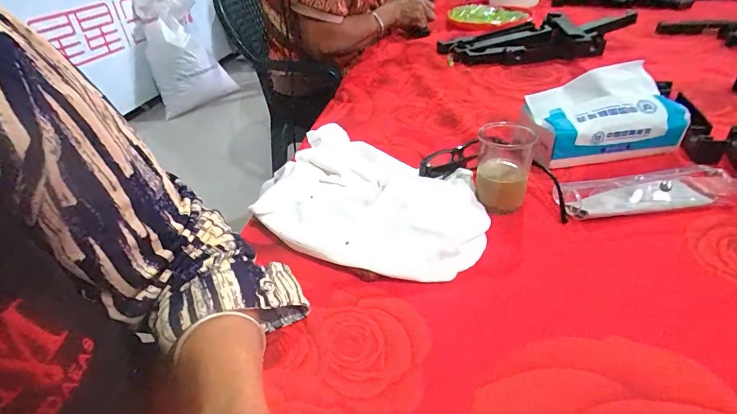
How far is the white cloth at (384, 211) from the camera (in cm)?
40.6
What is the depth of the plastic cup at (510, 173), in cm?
40.6
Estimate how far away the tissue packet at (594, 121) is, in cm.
46.6
